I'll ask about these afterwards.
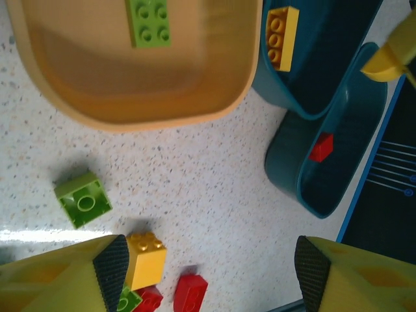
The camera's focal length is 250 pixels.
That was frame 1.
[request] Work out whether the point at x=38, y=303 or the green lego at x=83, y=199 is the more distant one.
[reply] the green lego at x=83, y=199
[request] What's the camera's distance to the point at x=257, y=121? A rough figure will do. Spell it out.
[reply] three hundred thirty-one millimetres
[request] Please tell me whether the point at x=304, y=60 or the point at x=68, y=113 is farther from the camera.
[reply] the point at x=304, y=60
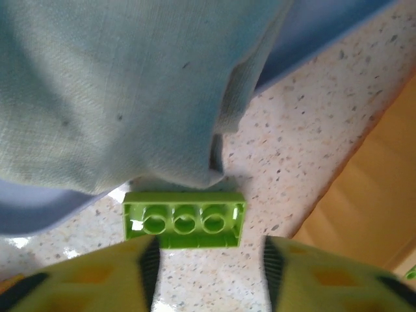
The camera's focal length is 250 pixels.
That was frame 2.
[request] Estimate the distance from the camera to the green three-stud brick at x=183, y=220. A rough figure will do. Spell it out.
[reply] one hundred thirty-nine millimetres
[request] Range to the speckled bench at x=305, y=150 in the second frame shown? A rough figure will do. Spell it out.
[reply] one hundred forty millimetres
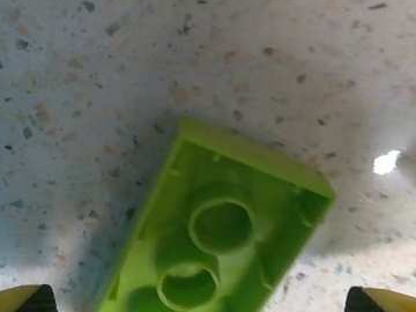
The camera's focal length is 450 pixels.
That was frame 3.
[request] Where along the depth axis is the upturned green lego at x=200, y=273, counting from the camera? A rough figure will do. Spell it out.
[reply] ninety-seven millimetres
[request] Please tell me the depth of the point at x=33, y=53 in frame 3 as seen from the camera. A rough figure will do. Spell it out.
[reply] eighty-three millimetres
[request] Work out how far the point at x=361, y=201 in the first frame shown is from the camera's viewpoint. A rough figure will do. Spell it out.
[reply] six hundred eighty millimetres
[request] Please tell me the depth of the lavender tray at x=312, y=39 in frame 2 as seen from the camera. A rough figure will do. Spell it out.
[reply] one hundred seven millimetres
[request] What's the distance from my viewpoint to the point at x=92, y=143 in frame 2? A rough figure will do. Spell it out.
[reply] one hundred one millimetres
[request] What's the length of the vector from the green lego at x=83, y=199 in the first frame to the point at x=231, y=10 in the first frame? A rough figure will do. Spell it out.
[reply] one hundred ninety-eight millimetres
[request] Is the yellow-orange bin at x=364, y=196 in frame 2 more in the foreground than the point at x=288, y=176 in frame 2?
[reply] yes
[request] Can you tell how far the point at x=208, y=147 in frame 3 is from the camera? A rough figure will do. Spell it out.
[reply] eighty-one millimetres
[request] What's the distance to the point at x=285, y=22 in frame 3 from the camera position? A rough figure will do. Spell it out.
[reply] eighty-three millimetres
